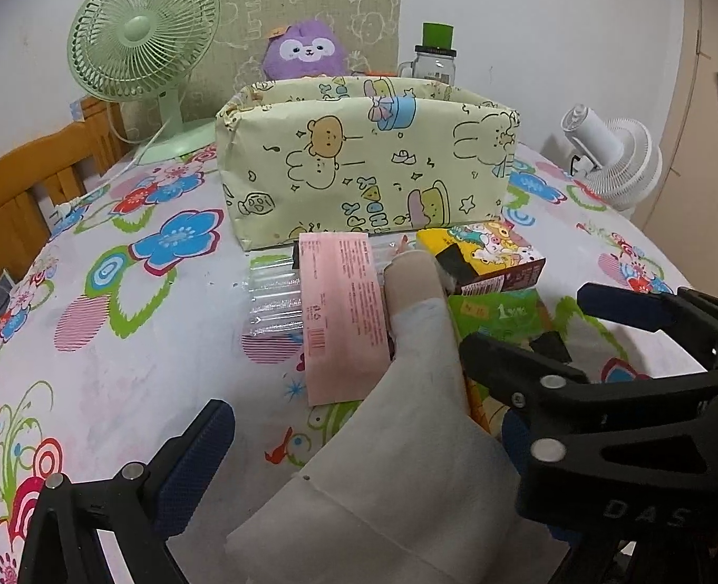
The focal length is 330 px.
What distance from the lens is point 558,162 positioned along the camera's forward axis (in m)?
0.765

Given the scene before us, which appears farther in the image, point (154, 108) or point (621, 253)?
point (154, 108)

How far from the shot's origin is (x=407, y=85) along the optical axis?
0.910 ft

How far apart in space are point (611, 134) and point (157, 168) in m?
0.909

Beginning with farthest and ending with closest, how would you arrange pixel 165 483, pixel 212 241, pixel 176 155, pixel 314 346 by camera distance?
pixel 176 155 → pixel 212 241 → pixel 314 346 → pixel 165 483

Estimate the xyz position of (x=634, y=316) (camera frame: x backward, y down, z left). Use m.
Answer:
(-0.121, 0.010, -0.141)

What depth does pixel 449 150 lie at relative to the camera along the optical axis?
0.185 m

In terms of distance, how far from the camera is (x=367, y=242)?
17.7 centimetres

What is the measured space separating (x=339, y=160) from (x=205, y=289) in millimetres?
113

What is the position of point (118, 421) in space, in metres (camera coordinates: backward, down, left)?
(-0.120, 0.062, 0.122)

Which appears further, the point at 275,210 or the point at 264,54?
the point at 264,54

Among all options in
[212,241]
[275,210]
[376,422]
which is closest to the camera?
[376,422]

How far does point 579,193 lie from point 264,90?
0.376m

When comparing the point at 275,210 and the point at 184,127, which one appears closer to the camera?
the point at 275,210

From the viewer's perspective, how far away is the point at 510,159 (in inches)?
7.83

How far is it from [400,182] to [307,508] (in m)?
0.181

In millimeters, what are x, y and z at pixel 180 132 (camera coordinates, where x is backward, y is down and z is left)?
(-418, -260, 287)

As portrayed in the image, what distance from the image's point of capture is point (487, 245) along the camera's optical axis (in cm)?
18.6

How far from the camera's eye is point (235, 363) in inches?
5.89

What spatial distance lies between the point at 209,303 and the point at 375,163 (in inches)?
5.07

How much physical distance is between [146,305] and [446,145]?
0.704ft

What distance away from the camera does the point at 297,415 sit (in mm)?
131

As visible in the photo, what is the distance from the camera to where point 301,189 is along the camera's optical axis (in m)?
0.182
